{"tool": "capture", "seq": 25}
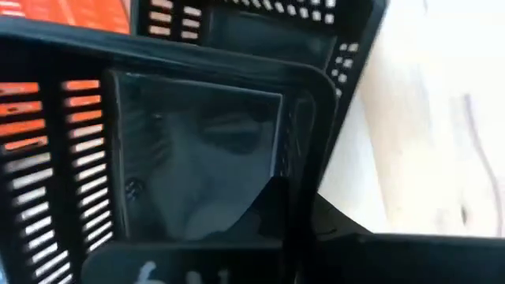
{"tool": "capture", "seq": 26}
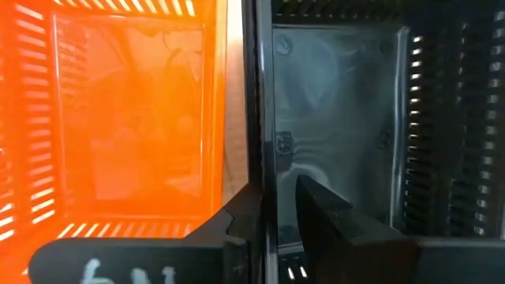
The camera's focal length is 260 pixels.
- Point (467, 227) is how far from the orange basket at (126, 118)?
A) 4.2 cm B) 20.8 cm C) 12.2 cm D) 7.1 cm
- B
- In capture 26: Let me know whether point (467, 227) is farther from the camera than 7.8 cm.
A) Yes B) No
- A
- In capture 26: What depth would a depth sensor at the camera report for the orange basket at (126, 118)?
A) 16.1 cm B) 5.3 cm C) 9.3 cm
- A
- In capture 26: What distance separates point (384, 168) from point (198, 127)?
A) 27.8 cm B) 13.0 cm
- B
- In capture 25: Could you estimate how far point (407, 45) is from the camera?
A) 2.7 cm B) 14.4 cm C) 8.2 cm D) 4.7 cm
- B
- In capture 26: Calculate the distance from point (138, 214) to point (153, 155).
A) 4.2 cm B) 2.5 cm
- A
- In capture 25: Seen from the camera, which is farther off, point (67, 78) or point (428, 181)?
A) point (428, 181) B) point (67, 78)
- A
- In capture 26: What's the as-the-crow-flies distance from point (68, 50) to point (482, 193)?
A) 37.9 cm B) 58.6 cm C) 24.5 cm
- C
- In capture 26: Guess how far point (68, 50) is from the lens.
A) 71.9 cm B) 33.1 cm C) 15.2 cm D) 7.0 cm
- C
